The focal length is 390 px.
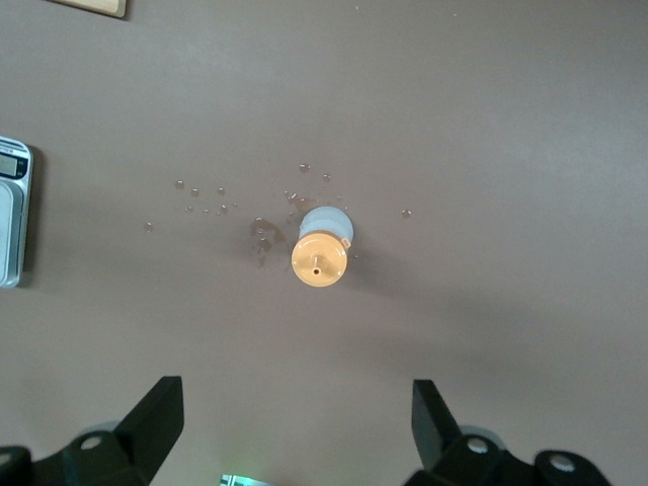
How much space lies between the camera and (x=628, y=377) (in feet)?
1.816

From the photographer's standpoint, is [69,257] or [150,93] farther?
[69,257]

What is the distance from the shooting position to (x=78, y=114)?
509 mm

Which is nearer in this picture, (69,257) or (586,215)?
(586,215)

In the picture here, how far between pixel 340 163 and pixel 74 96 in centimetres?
35.7

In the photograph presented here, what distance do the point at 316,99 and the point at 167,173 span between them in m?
0.219

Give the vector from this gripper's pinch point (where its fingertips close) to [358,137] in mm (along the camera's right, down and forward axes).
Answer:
(52, -197, 337)

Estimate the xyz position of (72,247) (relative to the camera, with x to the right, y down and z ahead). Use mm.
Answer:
(-358, 4, 547)

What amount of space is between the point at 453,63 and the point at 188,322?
1.624 ft

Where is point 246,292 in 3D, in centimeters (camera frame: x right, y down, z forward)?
(-11.2, 6.6, 55.0)

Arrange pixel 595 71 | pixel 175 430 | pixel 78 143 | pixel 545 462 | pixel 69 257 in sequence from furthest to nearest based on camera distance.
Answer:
pixel 69 257
pixel 78 143
pixel 595 71
pixel 175 430
pixel 545 462

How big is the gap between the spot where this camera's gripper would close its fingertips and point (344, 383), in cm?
43.6

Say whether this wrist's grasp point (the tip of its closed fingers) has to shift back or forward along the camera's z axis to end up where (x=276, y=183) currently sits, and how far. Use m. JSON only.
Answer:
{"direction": "forward", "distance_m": 0.353}

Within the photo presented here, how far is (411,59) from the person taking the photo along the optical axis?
1.572 feet

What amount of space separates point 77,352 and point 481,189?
624 mm

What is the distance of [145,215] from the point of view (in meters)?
0.533

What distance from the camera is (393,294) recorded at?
54.2 centimetres

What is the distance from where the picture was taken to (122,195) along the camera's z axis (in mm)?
529

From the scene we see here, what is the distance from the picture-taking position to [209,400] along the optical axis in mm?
589

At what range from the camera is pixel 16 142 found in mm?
500

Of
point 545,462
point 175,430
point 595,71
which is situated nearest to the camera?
point 545,462

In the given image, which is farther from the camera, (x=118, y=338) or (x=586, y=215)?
(x=118, y=338)

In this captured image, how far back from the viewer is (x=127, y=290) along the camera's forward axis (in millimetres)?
557

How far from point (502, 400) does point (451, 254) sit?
237 mm

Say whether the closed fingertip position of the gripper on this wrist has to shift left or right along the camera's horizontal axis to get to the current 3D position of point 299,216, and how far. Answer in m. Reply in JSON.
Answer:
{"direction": "left", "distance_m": 0.026}

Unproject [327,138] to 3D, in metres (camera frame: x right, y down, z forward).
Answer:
(0.001, -0.137, 0.503)

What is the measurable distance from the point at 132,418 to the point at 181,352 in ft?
1.619
